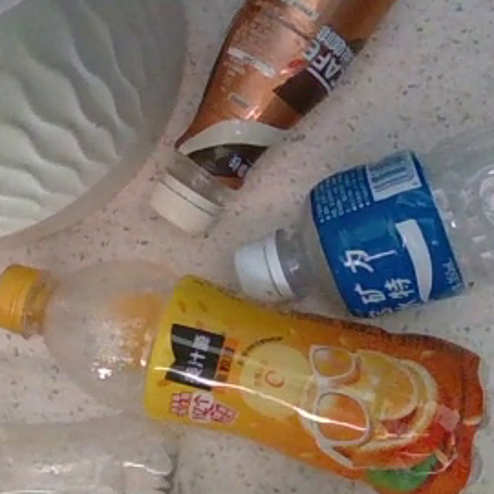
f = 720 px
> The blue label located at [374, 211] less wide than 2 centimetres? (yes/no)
No
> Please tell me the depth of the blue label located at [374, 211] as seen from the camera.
About 28.1 centimetres
